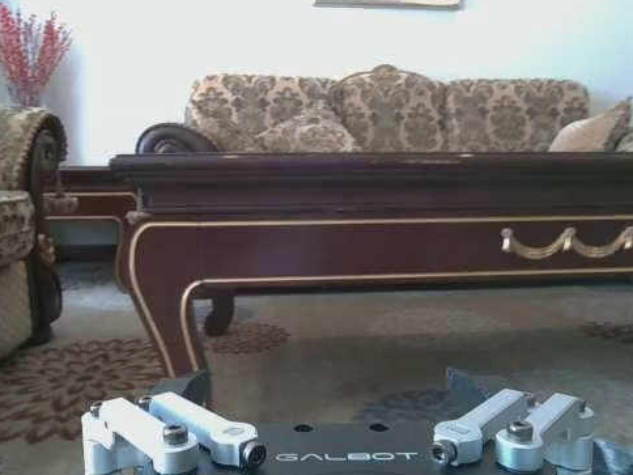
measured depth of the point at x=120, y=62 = 272 cm
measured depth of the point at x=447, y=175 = 82 cm
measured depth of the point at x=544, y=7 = 293 cm
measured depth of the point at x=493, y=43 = 292 cm
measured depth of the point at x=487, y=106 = 263 cm
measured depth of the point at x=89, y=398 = 108 cm
